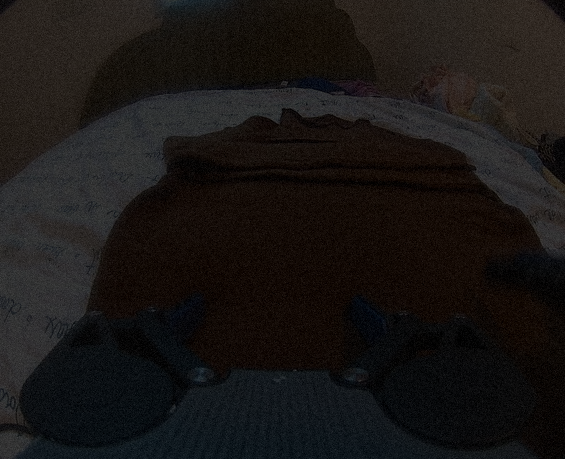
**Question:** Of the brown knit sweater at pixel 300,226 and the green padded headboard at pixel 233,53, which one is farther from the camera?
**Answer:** The green padded headboard is more distant.

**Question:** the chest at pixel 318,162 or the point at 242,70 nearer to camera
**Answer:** The chest at pixel 318,162 is in front.

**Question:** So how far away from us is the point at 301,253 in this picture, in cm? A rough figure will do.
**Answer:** It's roughly 18 cm from the lens.

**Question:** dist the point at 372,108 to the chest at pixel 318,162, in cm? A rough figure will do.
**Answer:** Just about 39 cm.

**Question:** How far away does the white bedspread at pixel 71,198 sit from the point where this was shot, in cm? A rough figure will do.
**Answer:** It's roughly 22 cm from the lens.

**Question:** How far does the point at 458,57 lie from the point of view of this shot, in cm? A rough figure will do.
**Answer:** Around 126 cm.

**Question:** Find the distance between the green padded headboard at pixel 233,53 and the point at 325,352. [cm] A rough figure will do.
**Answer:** I'd say 130 cm.

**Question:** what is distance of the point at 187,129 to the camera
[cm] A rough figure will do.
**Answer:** Somewhere near 39 cm.

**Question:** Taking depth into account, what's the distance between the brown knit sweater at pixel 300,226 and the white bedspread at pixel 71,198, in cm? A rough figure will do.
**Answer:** The distance is about 25 cm.

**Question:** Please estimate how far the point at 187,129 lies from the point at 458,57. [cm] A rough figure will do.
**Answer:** approx 209 cm

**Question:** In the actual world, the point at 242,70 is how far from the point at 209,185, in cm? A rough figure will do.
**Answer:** Just about 114 cm.

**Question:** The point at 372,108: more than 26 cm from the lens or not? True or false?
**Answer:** true

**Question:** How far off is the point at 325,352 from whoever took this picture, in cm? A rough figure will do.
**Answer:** Maybe 12 cm.

